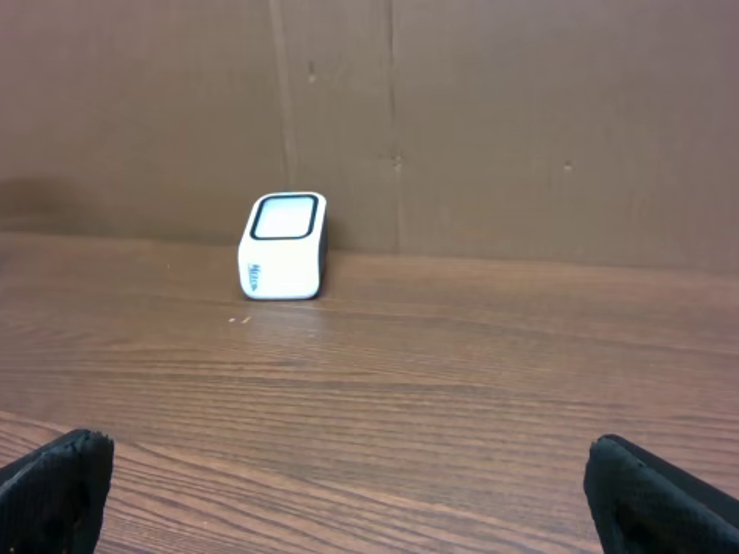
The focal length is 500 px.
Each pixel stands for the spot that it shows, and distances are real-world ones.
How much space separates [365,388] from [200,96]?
465 mm

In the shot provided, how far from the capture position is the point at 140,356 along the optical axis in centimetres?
46.8

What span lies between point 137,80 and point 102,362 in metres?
0.415

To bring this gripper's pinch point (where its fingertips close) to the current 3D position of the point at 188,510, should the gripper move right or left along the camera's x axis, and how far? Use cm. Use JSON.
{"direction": "left", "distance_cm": 11.0}

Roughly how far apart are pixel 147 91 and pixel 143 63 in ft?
0.117

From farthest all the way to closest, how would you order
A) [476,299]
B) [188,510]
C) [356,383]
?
[476,299] → [356,383] → [188,510]

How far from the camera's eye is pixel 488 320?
495mm

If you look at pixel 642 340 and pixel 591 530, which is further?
pixel 642 340

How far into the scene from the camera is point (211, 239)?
74.7 cm

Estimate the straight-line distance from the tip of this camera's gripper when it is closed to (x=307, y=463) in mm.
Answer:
263

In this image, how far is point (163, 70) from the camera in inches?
25.63

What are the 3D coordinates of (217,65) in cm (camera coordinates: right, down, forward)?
(-19.4, -27.0, 62.6)

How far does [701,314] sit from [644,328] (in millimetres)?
66

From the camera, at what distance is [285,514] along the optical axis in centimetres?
30.2

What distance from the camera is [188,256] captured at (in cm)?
69.1

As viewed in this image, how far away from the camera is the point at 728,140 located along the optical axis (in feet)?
1.643

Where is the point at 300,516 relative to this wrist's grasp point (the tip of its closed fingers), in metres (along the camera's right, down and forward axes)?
(-0.038, 0.111, 0.206)

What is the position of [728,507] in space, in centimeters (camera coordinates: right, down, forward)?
(4.7, 3.0, 6.7)

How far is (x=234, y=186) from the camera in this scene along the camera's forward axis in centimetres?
69.4

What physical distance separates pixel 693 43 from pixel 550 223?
0.215 m

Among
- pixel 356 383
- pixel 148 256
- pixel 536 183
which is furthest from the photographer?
pixel 148 256

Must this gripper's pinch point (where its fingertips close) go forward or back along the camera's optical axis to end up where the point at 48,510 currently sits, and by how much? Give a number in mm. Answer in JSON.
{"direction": "back", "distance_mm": 19}

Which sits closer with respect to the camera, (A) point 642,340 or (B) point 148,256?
(A) point 642,340

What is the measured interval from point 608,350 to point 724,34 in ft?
1.020

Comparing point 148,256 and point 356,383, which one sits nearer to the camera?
point 356,383

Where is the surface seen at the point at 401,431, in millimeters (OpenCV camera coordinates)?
(22, 112, 363)

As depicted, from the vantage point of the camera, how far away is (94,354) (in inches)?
18.69
